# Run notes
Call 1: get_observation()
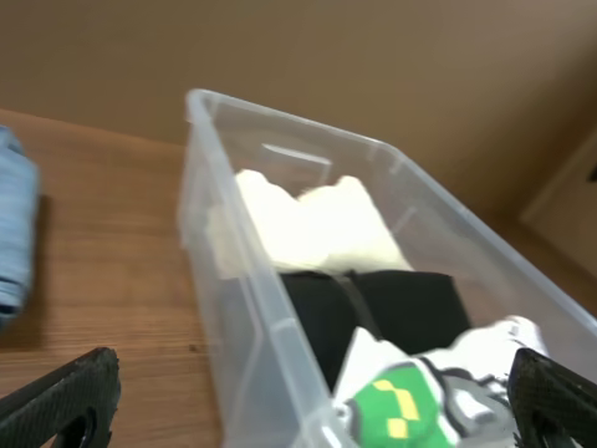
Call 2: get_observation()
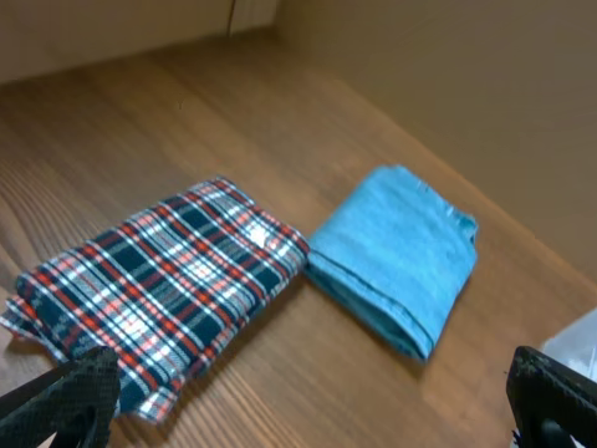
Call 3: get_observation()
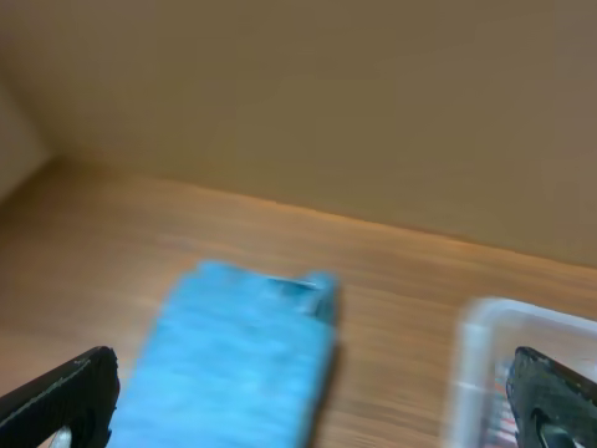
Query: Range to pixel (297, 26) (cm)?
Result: 35.8 cm
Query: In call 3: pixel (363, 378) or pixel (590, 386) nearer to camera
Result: Pixel (590, 386)
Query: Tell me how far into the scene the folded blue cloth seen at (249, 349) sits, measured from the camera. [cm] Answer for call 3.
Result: 38.1 cm
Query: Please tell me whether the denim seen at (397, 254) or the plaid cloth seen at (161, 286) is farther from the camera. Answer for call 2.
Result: The denim
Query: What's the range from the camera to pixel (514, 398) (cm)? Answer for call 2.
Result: 9.1 cm
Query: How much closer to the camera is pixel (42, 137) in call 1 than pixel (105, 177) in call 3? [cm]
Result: 18.3 cm
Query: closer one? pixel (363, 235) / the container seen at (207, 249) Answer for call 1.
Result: The container seen at (207, 249)
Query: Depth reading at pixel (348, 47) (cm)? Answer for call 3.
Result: 35.5 cm
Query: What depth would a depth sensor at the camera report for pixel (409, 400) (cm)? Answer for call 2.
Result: 39.6 cm
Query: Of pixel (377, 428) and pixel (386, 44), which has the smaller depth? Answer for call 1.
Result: Pixel (377, 428)
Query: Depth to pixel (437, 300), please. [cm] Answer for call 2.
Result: 43.0 cm
